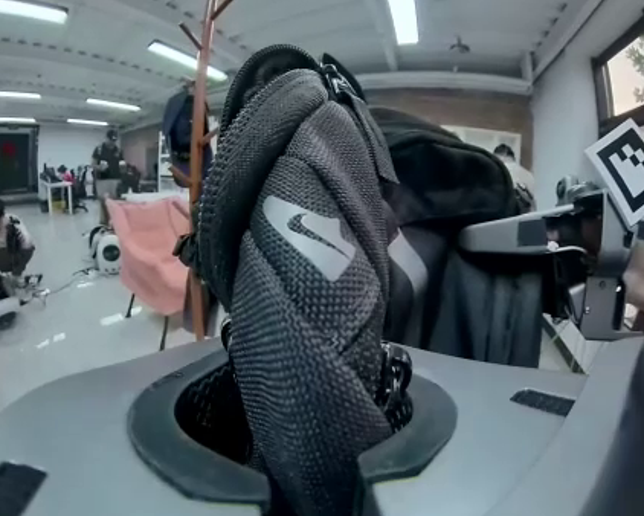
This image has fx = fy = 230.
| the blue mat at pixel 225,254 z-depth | not in this picture |
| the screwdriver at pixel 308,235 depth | screwdriver not visible |
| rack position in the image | 197,165 |
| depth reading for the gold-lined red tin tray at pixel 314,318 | not found |
